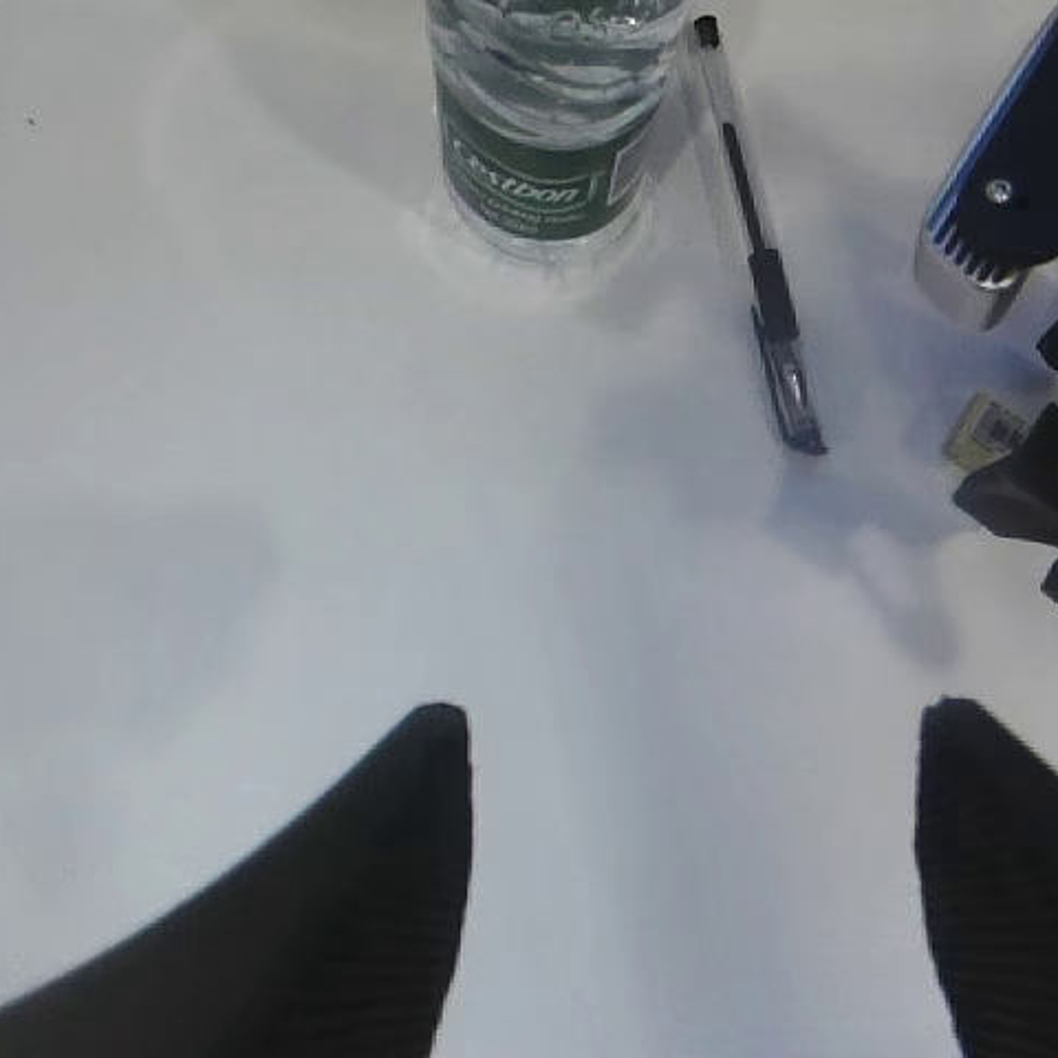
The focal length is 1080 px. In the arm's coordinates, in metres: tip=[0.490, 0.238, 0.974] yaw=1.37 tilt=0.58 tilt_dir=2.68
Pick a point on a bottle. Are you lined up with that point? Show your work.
Bottle: at (552, 87)
Spot straight below the gripper: (569, 733)
Gap right in the image ~ -0.015 m
Gap up in the image ~ 0.145 m
Image right, in the arm's axes = (cos(yaw), sin(yaw)) = (cos(1.37), sin(1.37)) = (0.199, 0.980)
Image up, in the arm's axes = (-sin(yaw), cos(yaw)) = (-0.980, 0.199)
Move = gap right * image right + gap up * image up = -0.015 * (0.199, 0.980) + 0.145 * (-0.980, 0.199) = (-0.145, 0.014) m
Goal = tip + move = (0.490, 0.238) + (-0.145, 0.014) = (0.345, 0.252) m
Length of the move = sqrt((-0.145)**2 + 0.014**2) = 0.146 m
Lined up (within 0.02 m)? 0.146 >= 0.02, so no
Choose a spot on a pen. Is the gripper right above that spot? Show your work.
Pen: at (776, 325)
Spot straight below the gripper: (569, 733)
Gap right in the image ~ 0.062 m
Gap up in the image ~ 0.127 m
Image right, in the arm's axes = (cos(yaw), sin(yaw)) = (cos(1.37), sin(1.37)) = (0.199, 0.980)
Image up, in the arm's axes = (-sin(yaw), cos(yaw)) = (-0.980, 0.199)
Move = gap right * image right + gap up * image up = 0.062 * (0.199, 0.980) + 0.127 * (-0.980, 0.199) = (-0.112, 0.086) m
Goal = tip + move = (0.490, 0.238) + (-0.112, 0.086) = (0.378, 0.324) m
Length of the move = sqrt((-0.112)**2 + 0.086**2) = 0.141 m
Lined up (within 0.02 m)? 0.141 >= 0.02, so no
